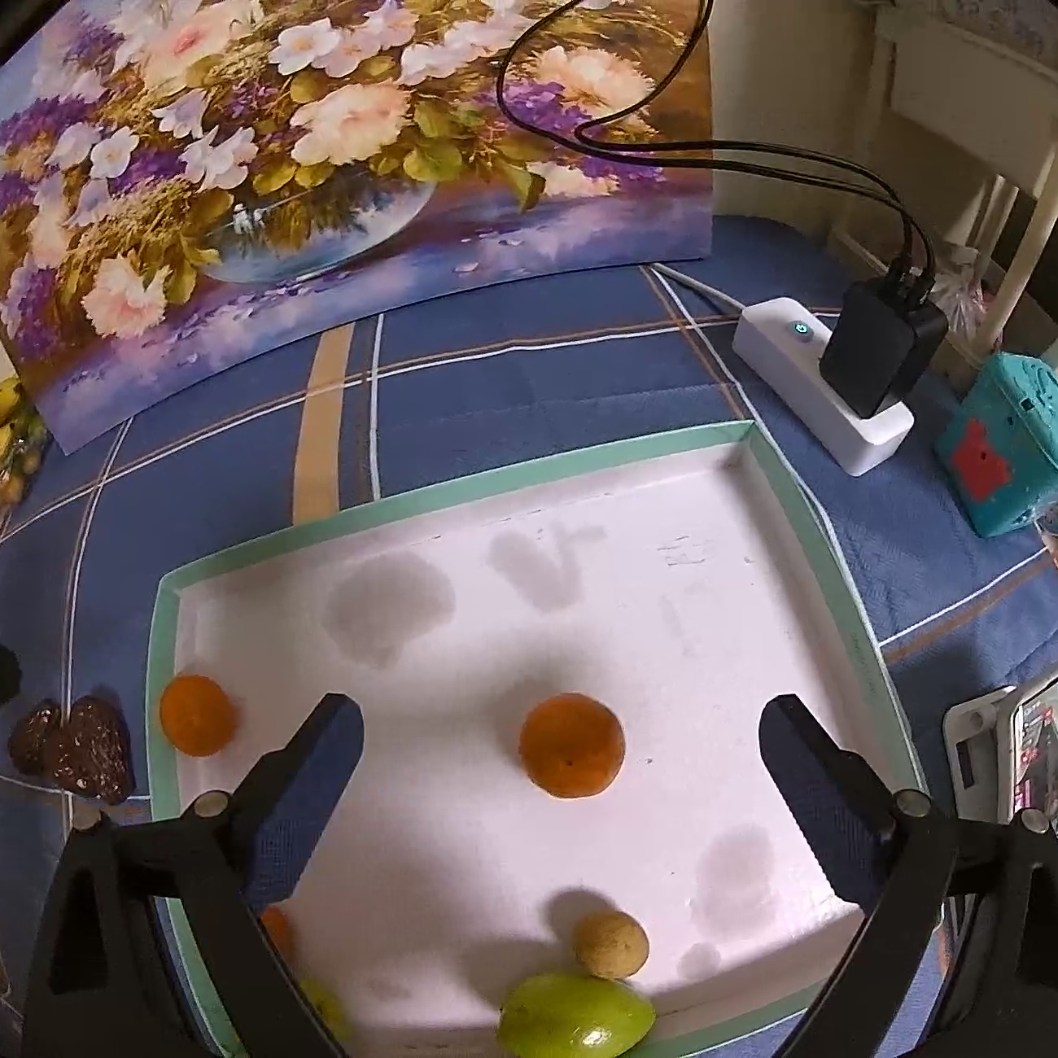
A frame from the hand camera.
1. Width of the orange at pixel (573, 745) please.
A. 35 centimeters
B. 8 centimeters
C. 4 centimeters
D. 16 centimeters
C
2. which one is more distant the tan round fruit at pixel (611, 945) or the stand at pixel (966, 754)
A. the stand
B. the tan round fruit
A
